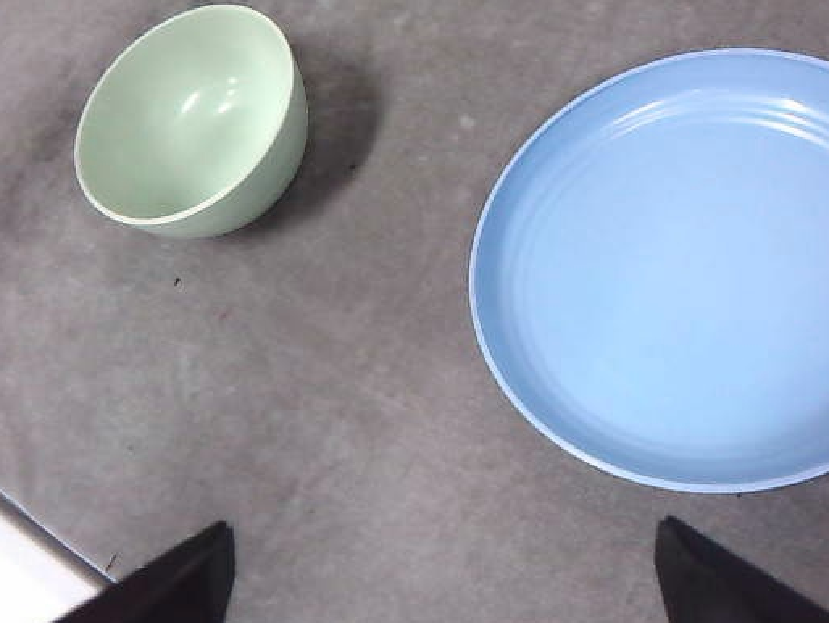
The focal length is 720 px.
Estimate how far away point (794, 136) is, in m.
0.333
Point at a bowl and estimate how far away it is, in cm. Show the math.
Location: (189, 121)
Edges: (79, 121), (307, 121)
Span in the image = 307 - 79 = 228 px
True span: about 12.8 cm
Distance = focal length * true span / span in the image = 720 * 12.8 / 228 = 40.4 cm
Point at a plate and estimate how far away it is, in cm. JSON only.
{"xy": [715, 267], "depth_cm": 32.5}
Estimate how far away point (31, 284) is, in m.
0.461
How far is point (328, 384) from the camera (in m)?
0.369
